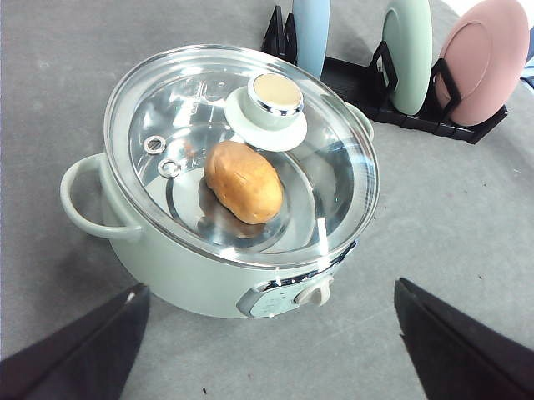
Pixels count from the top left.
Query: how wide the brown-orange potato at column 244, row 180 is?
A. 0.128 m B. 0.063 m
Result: B
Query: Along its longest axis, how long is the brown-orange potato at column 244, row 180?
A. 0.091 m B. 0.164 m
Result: A
